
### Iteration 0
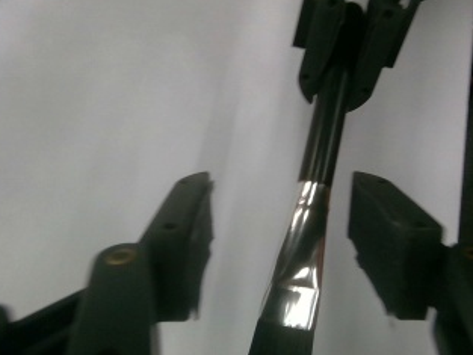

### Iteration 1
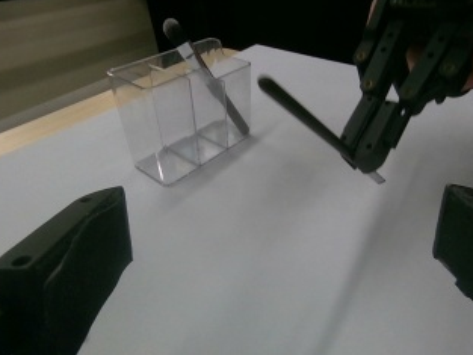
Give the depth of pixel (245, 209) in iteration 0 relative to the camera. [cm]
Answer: approximately 16.7 centimeters
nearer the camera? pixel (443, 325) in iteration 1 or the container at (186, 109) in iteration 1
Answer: pixel (443, 325) in iteration 1
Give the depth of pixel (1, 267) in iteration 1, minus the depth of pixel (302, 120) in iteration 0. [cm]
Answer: -12.9 centimeters
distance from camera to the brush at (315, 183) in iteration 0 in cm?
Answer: approximately 10.7 centimeters
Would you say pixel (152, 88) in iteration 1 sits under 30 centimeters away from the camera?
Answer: yes
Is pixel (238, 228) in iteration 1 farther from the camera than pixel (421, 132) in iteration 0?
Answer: yes
